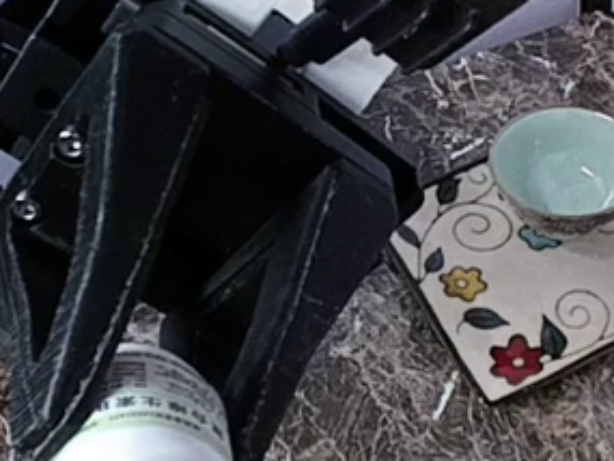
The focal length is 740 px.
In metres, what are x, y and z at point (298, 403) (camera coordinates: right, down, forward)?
(-0.004, 0.121, 0.512)

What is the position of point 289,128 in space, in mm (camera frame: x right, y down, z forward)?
(-4, -21, 155)

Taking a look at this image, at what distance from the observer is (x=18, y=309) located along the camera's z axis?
135mm

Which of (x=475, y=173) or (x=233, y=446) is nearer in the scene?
(x=233, y=446)

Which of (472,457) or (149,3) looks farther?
(472,457)

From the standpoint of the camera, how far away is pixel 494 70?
0.738 meters

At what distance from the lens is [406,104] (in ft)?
2.375

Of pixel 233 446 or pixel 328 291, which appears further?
pixel 328 291

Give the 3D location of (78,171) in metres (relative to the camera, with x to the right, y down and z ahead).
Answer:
(-0.048, -0.013, 0.151)

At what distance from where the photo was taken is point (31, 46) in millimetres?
157

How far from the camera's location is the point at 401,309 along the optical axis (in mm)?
553

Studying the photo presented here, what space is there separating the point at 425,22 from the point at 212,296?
3.17 inches

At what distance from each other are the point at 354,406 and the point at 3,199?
381 millimetres

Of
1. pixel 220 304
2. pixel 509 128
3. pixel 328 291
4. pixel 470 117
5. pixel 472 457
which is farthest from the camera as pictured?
pixel 470 117

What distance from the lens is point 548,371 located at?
0.474 m

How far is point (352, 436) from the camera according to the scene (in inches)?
19.14

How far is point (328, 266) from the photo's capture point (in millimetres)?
145

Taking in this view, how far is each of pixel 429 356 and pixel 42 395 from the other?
43.6cm

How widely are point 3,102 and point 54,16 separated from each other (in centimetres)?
2.8

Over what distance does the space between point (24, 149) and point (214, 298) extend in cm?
6.1

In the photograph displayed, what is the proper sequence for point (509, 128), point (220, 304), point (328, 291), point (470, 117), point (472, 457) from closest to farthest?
point (328, 291) < point (220, 304) < point (472, 457) < point (509, 128) < point (470, 117)

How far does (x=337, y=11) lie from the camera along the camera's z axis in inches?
5.30

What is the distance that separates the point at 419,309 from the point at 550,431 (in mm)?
140
